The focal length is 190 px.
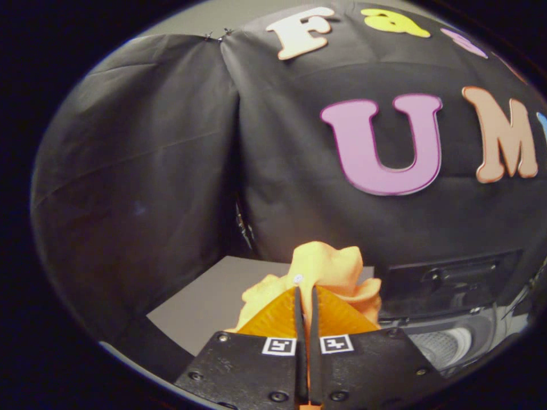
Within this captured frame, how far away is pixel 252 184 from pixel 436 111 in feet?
1.95

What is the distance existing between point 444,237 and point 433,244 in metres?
0.04

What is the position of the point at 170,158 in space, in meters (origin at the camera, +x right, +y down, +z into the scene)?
(-0.346, -0.173, 0.529)

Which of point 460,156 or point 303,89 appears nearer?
point 460,156

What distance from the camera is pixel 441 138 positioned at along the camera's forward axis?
0.906 feet

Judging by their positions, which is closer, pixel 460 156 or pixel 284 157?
pixel 460 156

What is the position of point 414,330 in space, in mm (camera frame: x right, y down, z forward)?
(292, 324, 226)

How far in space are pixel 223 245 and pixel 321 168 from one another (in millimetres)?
465

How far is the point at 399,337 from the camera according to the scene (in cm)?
4.7

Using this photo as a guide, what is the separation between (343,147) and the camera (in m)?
0.42

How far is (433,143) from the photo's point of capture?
29.1 centimetres

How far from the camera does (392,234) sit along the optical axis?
16.80 inches

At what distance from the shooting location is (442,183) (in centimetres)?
31.2

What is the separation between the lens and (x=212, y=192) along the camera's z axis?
609mm

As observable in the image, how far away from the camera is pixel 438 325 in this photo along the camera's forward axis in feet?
0.65

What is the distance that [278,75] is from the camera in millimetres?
444

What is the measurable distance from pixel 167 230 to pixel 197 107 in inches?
19.45

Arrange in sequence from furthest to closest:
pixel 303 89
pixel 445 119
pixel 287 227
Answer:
pixel 287 227 > pixel 303 89 > pixel 445 119

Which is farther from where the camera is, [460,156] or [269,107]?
[269,107]

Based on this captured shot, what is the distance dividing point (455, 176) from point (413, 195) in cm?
13.4

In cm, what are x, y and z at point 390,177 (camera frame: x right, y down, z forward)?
(27.8, -8.1, 38.3)

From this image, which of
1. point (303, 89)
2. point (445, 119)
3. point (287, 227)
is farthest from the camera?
point (287, 227)

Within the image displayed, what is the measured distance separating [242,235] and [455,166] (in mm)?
737
